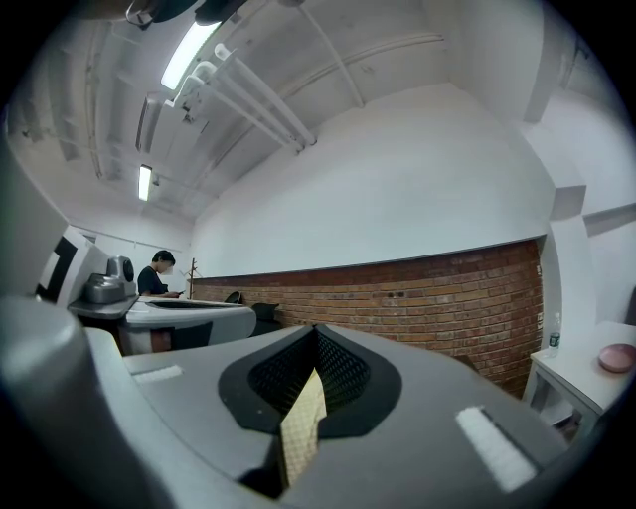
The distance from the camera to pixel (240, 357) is 0.07 meters.
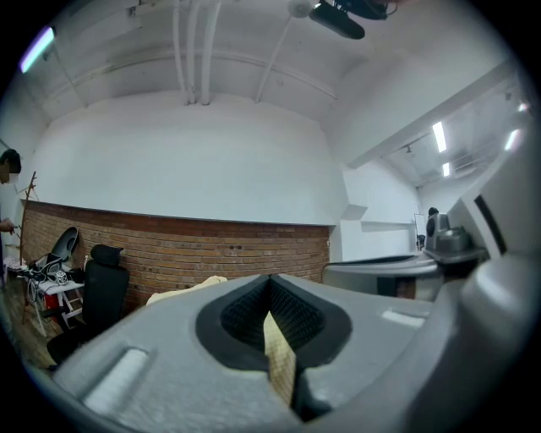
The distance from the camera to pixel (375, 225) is 1.87 meters.
